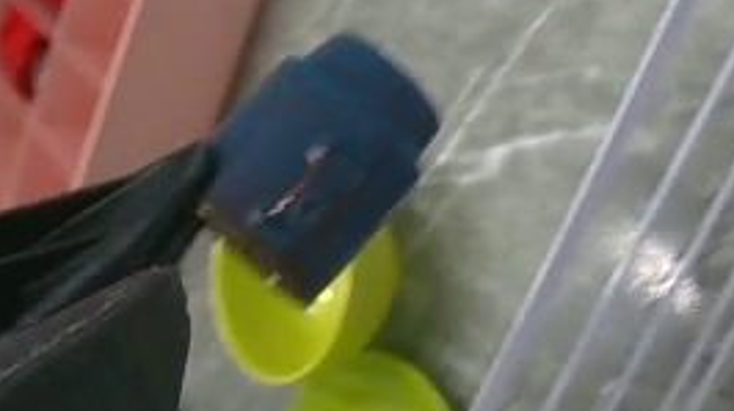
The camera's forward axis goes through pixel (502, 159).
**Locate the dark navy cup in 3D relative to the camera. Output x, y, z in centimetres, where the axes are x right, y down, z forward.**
(-5.8, -0.2, 34.7)

